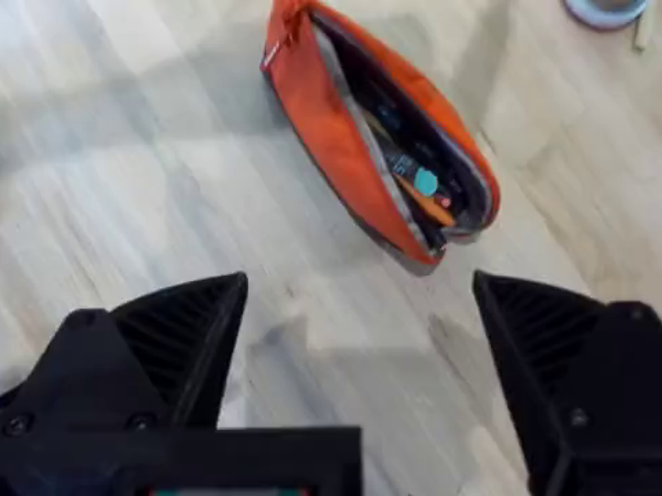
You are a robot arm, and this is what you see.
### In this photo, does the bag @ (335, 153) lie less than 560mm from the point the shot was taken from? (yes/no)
Yes.

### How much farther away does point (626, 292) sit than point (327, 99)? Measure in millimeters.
Along the optical axis, point (626, 292) lies beyond point (327, 99) by 63mm.

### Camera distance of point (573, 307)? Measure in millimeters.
The distance between the lens and point (573, 307) is 143mm.

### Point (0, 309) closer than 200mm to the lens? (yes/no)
No.

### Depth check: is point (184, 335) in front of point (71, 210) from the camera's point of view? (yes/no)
Yes.

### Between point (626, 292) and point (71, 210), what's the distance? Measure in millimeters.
The real-world distance between point (626, 292) and point (71, 210) is approximately 462mm.

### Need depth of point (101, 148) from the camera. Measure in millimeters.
Point (101, 148) appears at a camera distance of 423mm.

